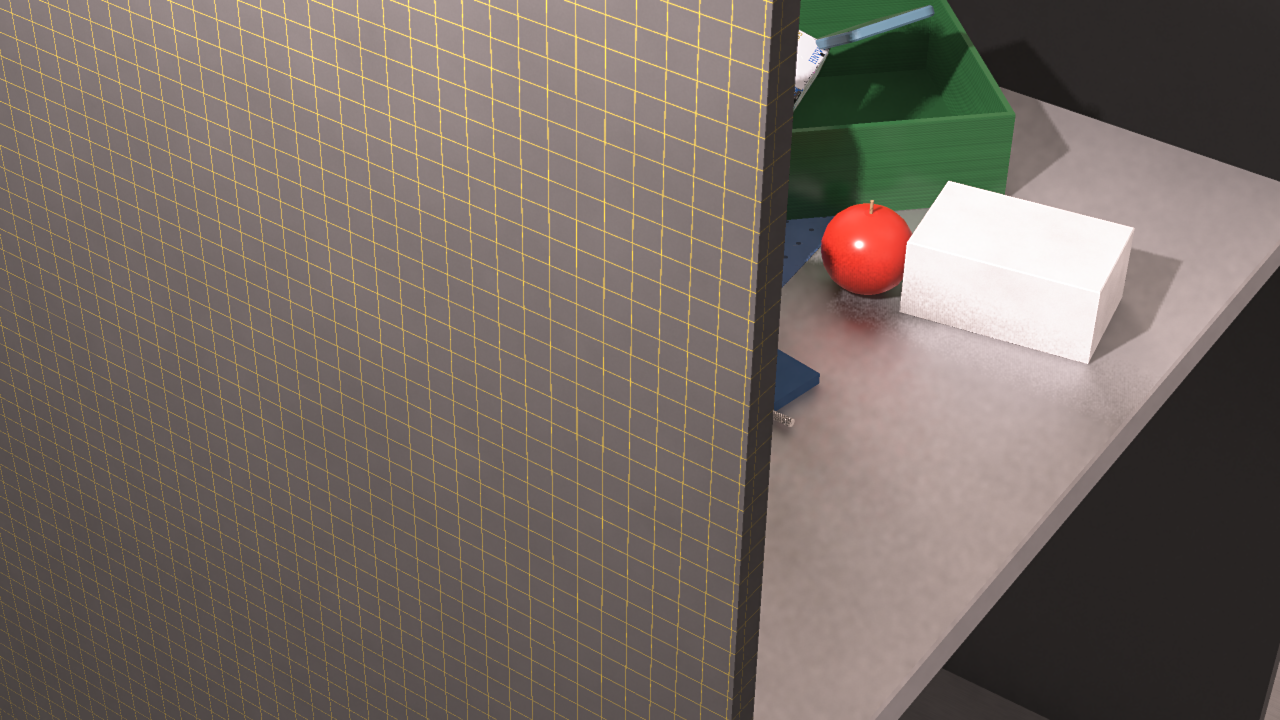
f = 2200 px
> Give me the depth of the box at pixel (1016, 271). Give it in metres. Tell me briefly.
The camera sees the box at pixel (1016, 271) at a depth of 1.47 m.
> Pixel (905, 313) and the phone at pixel (874, 27): distance? Give it in metres. Tell me briefly.
Straight-line distance, pixel (905, 313) to the phone at pixel (874, 27): 0.21 m.
> How far from the camera would you say the phone at pixel (874, 27) is? Give it in metres. Tell me briefly.
From the lens, the phone at pixel (874, 27) is about 1.58 m away.
> How far into the scene is pixel (975, 96), counting from the camera? Give it in metres. Tell me briefly.
In this image, the depth of pixel (975, 96) is roughly 1.67 m.
> From this vantage point, how far off is pixel (790, 180)? Give it in metres. Tell me briefly.
From the lens, pixel (790, 180) is about 1.60 m away.
> Depth to pixel (986, 28), please. Give it in metres. Tell me briefly.
From the lens, pixel (986, 28) is about 2.01 m away.
